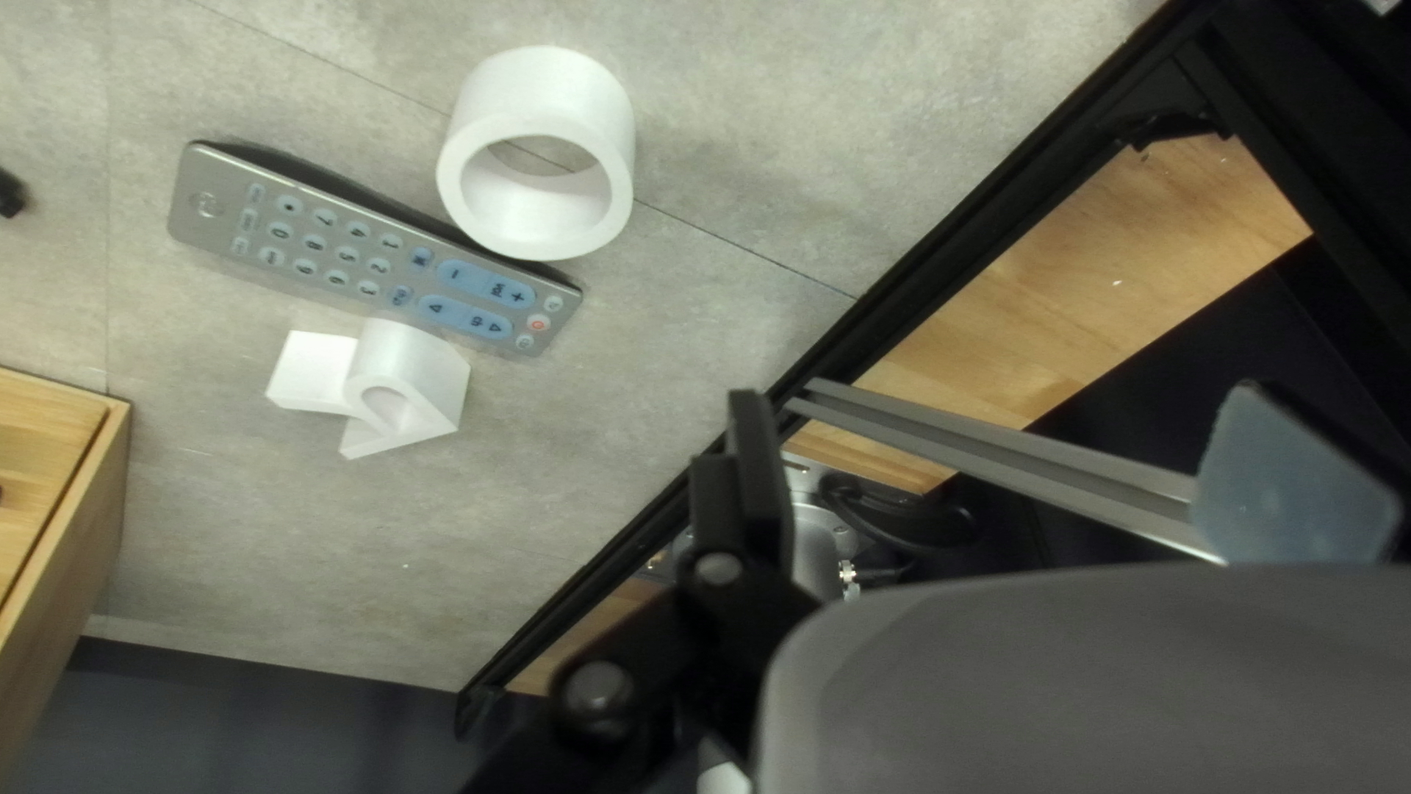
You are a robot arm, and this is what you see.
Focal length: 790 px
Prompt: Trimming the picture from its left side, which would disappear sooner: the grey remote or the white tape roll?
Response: the grey remote

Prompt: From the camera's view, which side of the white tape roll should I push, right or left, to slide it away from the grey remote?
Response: left

